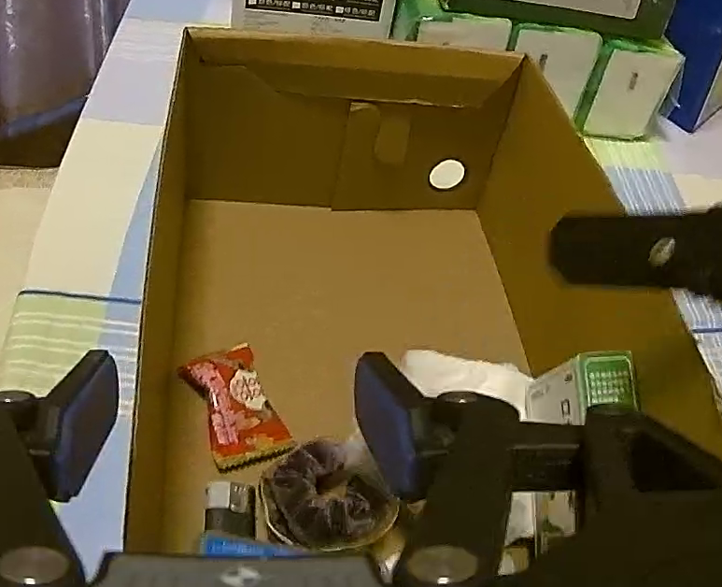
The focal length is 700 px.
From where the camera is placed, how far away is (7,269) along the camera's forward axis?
0.73 meters

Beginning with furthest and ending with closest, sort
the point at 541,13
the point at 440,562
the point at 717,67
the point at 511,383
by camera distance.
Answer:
1. the point at 717,67
2. the point at 541,13
3. the point at 511,383
4. the point at 440,562

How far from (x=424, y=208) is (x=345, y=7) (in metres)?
0.18

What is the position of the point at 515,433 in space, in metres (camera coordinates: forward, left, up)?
(0.099, -0.023, -0.020)

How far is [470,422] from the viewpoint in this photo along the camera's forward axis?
0.329ft

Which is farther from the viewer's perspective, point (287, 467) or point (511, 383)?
point (511, 383)

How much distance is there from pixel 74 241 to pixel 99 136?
112 millimetres

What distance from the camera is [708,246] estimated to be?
14.1 centimetres

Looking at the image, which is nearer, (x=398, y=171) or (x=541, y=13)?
(x=398, y=171)

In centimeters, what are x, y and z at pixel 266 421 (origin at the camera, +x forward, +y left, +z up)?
(34.8, 4.6, -6.5)

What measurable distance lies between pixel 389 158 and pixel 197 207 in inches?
5.14

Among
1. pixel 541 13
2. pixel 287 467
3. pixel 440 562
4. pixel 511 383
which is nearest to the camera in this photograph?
pixel 440 562

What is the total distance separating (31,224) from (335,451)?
0.61m

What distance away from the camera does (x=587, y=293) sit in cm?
35.1

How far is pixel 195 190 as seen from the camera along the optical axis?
0.45 m

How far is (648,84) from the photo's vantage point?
22.10 inches

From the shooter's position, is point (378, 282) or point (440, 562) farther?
point (378, 282)

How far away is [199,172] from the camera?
44.1 cm

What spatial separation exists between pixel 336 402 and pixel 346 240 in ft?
0.41

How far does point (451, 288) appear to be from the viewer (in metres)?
0.45

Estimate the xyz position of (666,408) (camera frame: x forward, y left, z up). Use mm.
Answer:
(275, -131, -51)

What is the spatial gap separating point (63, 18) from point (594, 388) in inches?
62.96

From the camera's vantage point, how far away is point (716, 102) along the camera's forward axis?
0.66 meters
